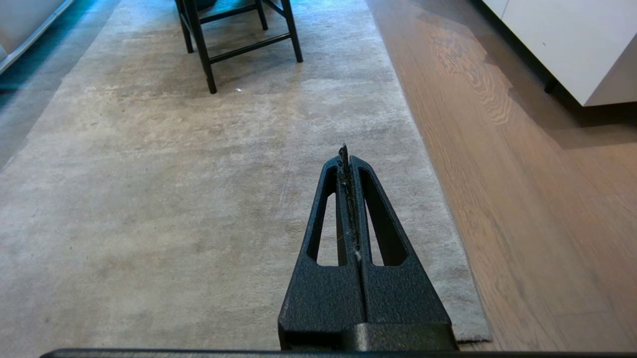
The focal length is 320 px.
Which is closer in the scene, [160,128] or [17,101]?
[160,128]

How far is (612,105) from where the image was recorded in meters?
1.108

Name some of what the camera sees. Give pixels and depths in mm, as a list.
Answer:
- big grey-beige short-pile rug [198,198]: 966 mm

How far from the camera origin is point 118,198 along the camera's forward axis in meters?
0.984

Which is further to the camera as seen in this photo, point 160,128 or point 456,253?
point 160,128

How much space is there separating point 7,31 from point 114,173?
2.892ft

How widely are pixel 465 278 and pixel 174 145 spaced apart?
3.223 feet

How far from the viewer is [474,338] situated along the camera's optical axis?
677 mm

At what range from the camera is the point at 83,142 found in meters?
1.150

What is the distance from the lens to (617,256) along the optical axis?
778 millimetres

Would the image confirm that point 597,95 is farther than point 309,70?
No

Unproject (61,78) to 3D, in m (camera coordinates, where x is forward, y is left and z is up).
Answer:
(1.419, 1.150, 0.463)

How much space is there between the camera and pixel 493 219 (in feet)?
2.845

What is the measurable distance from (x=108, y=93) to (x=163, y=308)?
3.308 feet

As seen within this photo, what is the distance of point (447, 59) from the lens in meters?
1.348

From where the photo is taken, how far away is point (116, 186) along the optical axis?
1015 millimetres

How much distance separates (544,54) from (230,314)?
1.248m

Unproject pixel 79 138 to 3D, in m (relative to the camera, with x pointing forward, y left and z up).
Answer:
(1.162, 0.873, 0.160)
